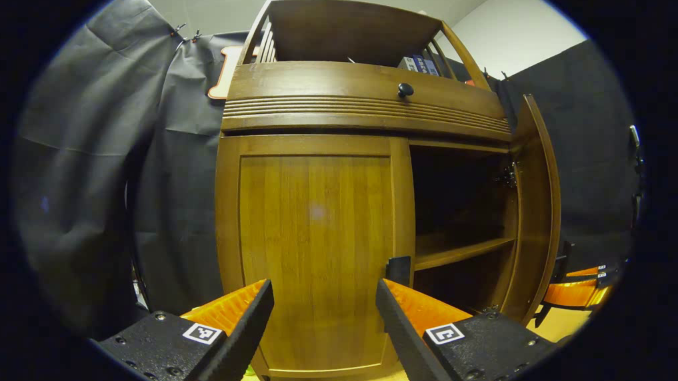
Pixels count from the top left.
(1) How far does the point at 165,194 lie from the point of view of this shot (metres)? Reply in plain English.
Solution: In this image, the depth of the point at 165,194 is roughly 0.470 metres.
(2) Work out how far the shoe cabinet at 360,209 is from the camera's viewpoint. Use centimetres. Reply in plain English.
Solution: The camera is separated from the shoe cabinet at 360,209 by 26.2 centimetres.
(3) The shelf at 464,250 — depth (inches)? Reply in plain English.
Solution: The z-distance from the camera to the shelf at 464,250 is 12.6 inches.
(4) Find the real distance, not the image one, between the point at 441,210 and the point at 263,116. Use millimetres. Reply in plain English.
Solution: The 3D distance between the point at 441,210 and the point at 263,116 comes to 572 millimetres.
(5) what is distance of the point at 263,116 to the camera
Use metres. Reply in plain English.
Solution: Seen from the camera, the point at 263,116 lies at a depth of 0.247 metres.
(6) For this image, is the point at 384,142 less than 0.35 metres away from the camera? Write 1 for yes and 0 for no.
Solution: 1
